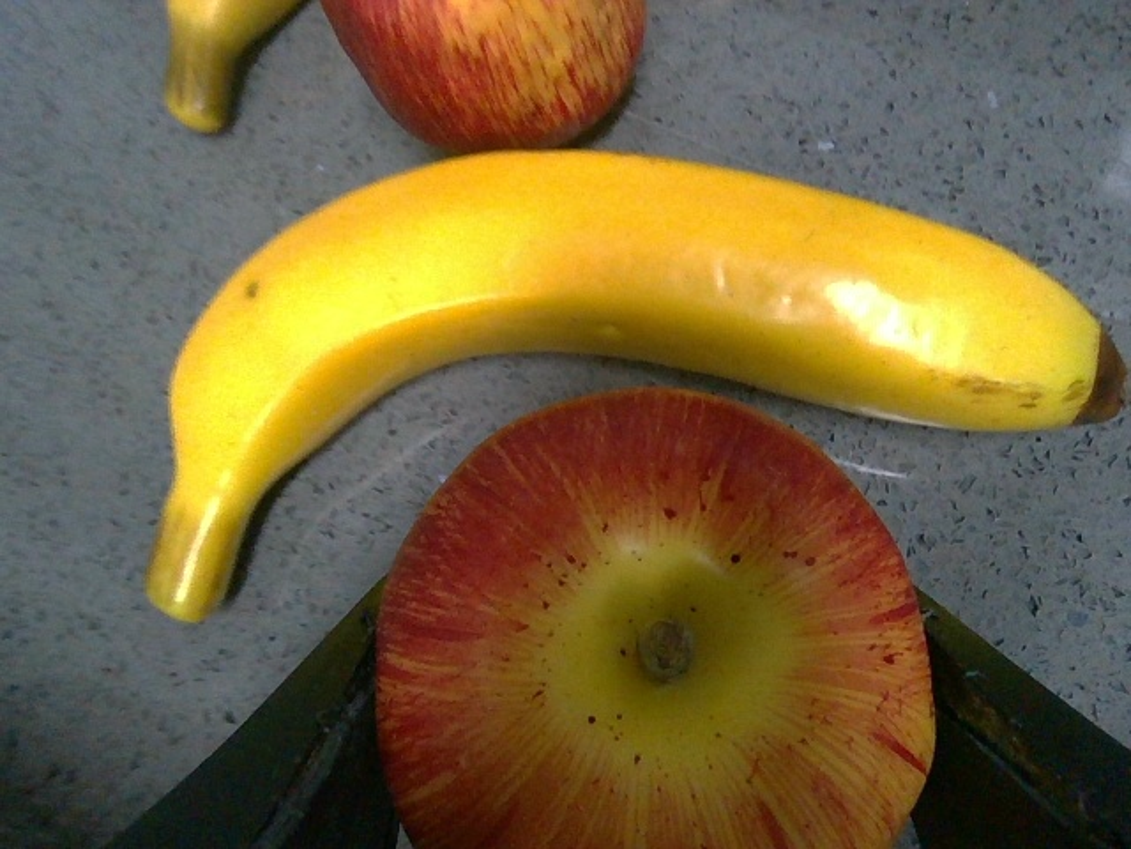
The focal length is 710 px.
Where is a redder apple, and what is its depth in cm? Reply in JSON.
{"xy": [649, 627], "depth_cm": 7.2}
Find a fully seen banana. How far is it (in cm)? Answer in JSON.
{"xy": [819, 296], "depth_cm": 12.1}
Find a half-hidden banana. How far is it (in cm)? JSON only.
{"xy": [214, 34], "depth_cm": 19.4}
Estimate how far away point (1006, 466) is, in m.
0.145
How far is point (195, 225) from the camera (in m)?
0.195
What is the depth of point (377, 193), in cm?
14.1
